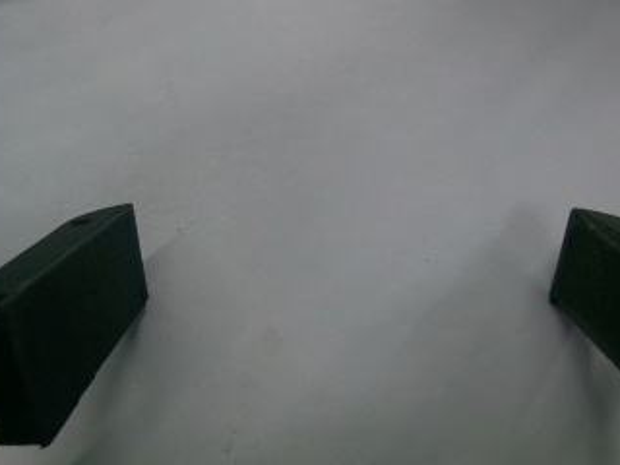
Q: I'd like the distance from the camera to the point at (183, 431). Reply in plain English.
A: That's 9 centimeters.
Q: Distance of the point at (402, 328) relative to the point at (268, 403)? Reply in plain English.
A: That's roughly 3 centimeters.
Q: Estimate how far from the lens the point at (405, 272) is. Reply in plain English.
A: I'd estimate 10 centimeters.
Q: Is the point at (402, 328) more in the foreground than the point at (555, 130)? (yes/no)
A: Yes
Q: Estimate the distance that separates the point at (183, 431) and the point at (555, 130). Reply in plain English.
A: They're about 12 centimeters apart.
Q: Distance from camera: which is greater, the point at (268, 403) or the point at (126, 88)? Reply in plain English.
A: That's the point at (126, 88).
Q: How far from the point at (405, 272) is the point at (126, 88)? Reply in plain English.
A: I'd say 9 centimeters.
Q: Range to the point at (334, 270)? Reply in plain English.
A: Somewhere near 10 centimeters.
